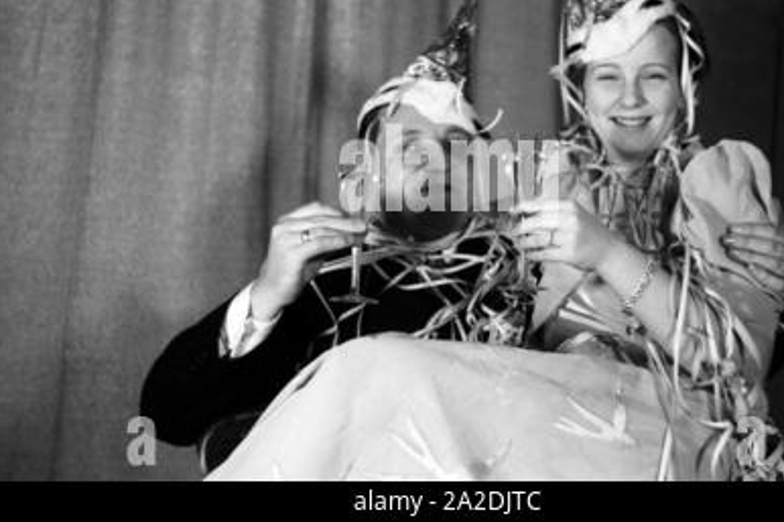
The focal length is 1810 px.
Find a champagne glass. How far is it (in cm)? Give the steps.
Position in the image: (364, 214)
Endpoints: (356, 303), (360, 165)
Apparent span = sqrt((360 - 356)^2 + (303 - 165)^2) = 138 px
Actual span: about 20.3 cm
Distance = focal length * actual span / apparent span = 1810 * 20.3 / 138 = 266.3 cm
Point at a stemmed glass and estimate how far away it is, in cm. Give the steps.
Position in the image: (518, 191)
Endpoints: (518, 279), (520, 141)
Apparent span = sqrt((520 - 518)^2 + (279 - 141)^2) = 138 px
Actual span: about 20.1 cm
Distance = focal length * actual span / apparent span = 1810 * 20.1 / 138 = 263.6 cm
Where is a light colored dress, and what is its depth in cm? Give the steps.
Position in the image: (547, 390)
Endpoints: (210, 476), (778, 309)
Apparent span = sqrt((778 - 210)^2 + (476 - 309)^2) = 592 px
Actual span: about 76.7 cm
Distance = focal length * actual span / apparent span = 1810 * 76.7 / 592 = 234.5 cm
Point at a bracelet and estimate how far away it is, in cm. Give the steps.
Position in the image: (638, 295)
Endpoints: (628, 332), (652, 256)
Apparent span = sqrt((652 - 628)^2 + (332 - 256)^2) = 80 px
Actual span: about 11.4 cm
Distance = focal length * actual span / apparent span = 1810 * 11.4 / 80 = 257.9 cm
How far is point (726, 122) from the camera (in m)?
3.878
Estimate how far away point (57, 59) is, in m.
3.380
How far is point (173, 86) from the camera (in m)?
3.451
